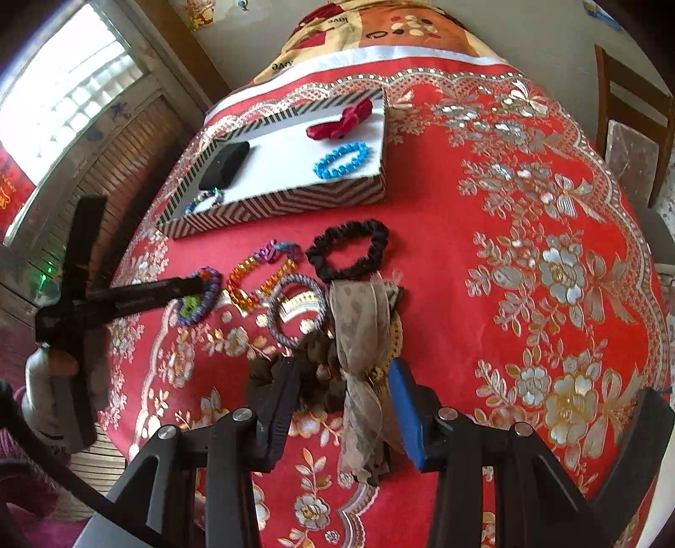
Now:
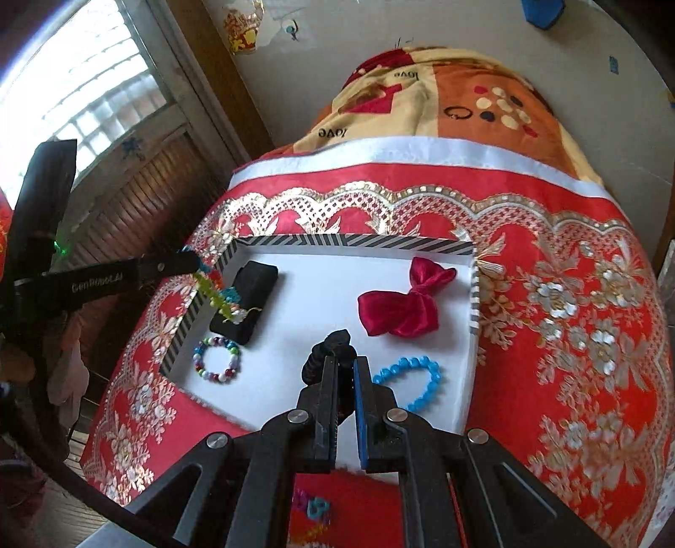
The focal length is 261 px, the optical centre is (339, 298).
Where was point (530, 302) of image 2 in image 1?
[436, 114]
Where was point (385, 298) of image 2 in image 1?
[323, 124]
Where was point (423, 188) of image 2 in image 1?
[349, 77]
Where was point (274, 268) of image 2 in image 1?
[246, 143]
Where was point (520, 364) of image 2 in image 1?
[432, 139]
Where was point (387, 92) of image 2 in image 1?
[323, 32]
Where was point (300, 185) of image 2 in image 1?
[262, 100]
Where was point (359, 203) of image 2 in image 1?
[305, 96]
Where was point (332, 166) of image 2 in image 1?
[284, 83]
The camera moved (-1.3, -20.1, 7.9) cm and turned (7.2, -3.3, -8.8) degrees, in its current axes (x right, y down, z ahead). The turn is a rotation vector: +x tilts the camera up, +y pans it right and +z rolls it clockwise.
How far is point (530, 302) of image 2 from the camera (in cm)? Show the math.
Same point in image 1: (436, 114)
Lens distortion: too large to triangulate
Depth ≈ 22.0 cm
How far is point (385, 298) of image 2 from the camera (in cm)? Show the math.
Same point in image 1: (323, 124)
Lens distortion: too large to triangulate
Depth ≈ 24.8 cm
